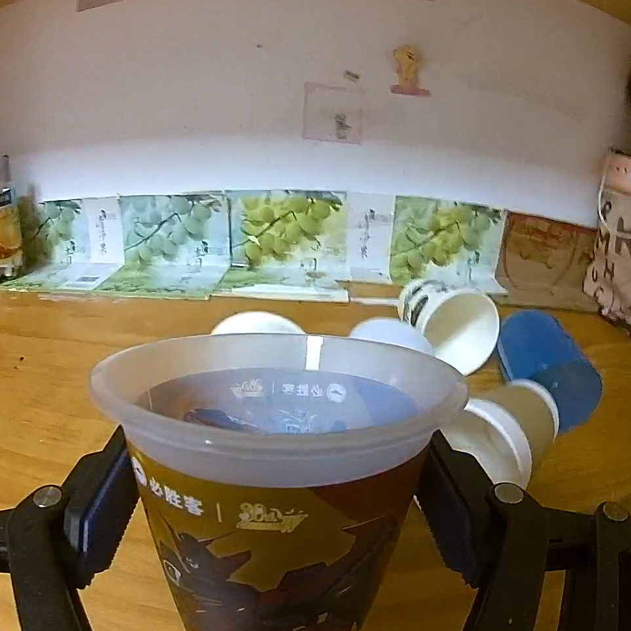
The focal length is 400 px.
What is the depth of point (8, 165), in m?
0.500
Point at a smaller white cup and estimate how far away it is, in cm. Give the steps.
Pixel: (383, 329)
Edge pixels: (357, 324), (428, 340)
Size in the image = √((428 - 357)² + (340 - 324)²) = 73 px
Real size ≈ 5.0 cm
Distance = focal length · real size / size in the image = 400 · 5.0 / 73 = 27.4 cm
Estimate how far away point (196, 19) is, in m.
0.399
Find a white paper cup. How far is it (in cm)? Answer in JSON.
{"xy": [485, 430], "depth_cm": 15.6}
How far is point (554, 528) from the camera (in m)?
0.061
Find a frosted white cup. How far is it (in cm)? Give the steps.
Pixel: (248, 321)
Edge pixels: (218, 323), (293, 322)
Size in the image = √((293 - 218)² + (323 - 322)²) = 75 px
Real size ≈ 4.6 cm
Distance = focal length · real size / size in the image = 400 · 4.6 / 75 = 24.5 cm
